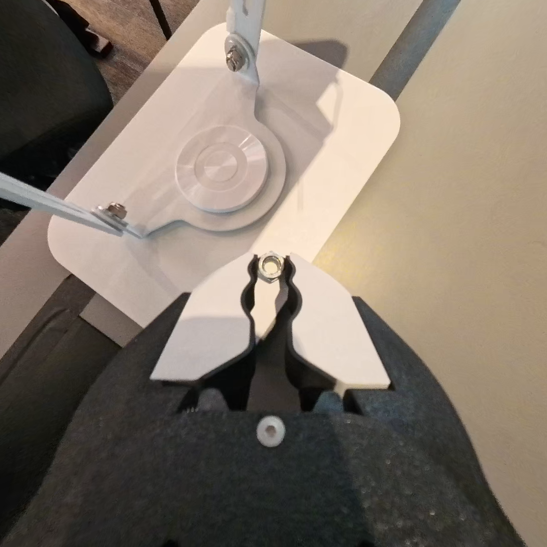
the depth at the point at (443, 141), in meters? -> 0.159
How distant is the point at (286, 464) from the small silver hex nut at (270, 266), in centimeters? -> 10.4
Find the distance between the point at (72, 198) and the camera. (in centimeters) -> 16.1
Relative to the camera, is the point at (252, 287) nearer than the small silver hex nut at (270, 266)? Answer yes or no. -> Yes
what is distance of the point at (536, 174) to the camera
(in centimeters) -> 15.3
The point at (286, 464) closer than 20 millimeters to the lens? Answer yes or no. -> No
